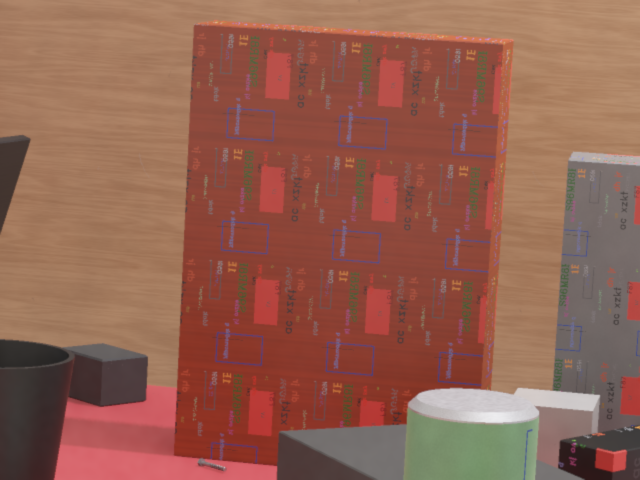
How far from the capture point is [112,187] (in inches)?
81.24

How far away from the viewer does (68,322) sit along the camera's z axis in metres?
2.087

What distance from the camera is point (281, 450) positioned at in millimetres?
1424

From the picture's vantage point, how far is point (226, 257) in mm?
1578

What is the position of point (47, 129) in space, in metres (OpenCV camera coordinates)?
(-0.232, -0.094, 2.071)

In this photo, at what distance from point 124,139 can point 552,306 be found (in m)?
0.387

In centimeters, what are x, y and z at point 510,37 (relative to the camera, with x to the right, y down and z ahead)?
(15.4, -16.4, 197.0)

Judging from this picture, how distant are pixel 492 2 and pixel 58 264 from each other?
0.436 meters

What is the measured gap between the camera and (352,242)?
1561mm

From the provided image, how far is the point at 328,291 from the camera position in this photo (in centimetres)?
156.8

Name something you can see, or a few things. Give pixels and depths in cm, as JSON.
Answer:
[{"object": "block", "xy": [108, 375], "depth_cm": 174.2}]

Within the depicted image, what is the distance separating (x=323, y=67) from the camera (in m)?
1.550

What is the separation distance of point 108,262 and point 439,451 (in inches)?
35.84

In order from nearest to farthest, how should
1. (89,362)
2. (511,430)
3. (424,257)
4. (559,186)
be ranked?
(511,430) → (424,257) → (89,362) → (559,186)

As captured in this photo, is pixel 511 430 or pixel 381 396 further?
pixel 381 396

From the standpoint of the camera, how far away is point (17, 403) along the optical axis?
1.313 meters

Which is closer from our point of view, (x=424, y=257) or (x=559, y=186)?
(x=424, y=257)

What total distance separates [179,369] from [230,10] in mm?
509
